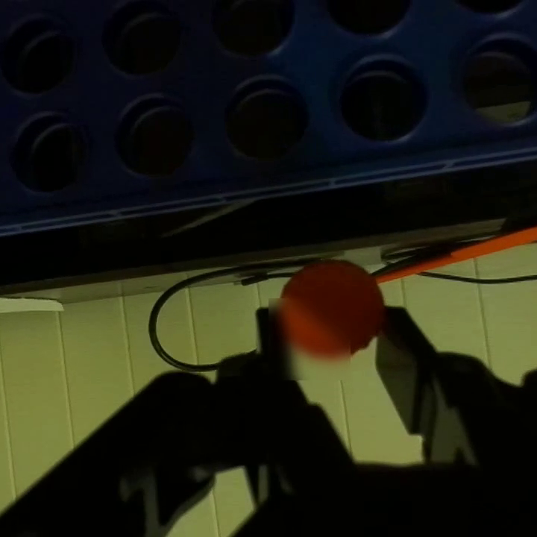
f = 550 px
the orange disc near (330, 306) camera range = 155 mm
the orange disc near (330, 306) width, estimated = 30 mm
